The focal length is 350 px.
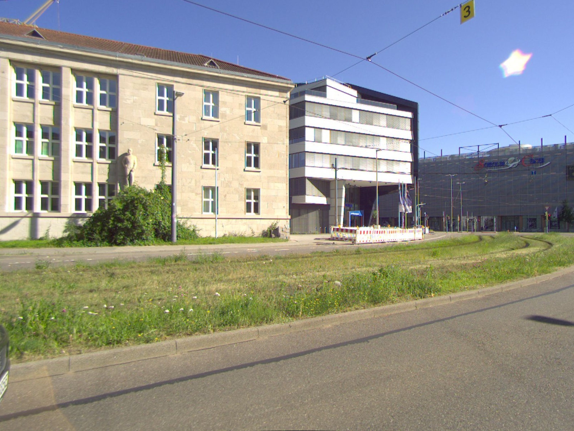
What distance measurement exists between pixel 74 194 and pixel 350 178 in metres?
41.6

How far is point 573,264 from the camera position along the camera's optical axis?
38.5 feet

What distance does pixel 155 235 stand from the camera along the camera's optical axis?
21.5m

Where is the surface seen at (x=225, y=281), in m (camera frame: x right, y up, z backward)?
(-1.44, -1.47, -8.30)

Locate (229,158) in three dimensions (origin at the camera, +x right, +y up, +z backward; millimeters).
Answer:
(-4403, 4223, -27306)

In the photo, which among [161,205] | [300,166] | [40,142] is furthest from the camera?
[300,166]

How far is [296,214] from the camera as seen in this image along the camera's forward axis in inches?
2167

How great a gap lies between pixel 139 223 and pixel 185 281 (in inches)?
526

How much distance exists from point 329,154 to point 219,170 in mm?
30161

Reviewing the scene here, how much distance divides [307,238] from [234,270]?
60.2 ft

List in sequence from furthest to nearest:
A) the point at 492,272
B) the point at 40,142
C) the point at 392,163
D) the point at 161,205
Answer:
the point at 392,163 → the point at 40,142 → the point at 161,205 → the point at 492,272

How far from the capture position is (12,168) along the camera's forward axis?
23.0 meters

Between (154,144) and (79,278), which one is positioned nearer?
(79,278)

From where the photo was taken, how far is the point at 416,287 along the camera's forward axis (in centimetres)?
692

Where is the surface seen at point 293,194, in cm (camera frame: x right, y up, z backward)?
(96, 310, -5399)

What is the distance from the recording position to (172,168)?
70.0ft

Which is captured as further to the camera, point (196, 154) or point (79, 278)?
point (196, 154)

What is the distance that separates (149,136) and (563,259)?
80.7ft

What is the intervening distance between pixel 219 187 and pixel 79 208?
1179cm

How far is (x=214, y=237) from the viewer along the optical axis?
924 inches

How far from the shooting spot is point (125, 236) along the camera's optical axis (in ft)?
66.1

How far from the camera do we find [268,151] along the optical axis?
93.3ft

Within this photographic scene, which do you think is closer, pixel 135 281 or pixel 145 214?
pixel 135 281
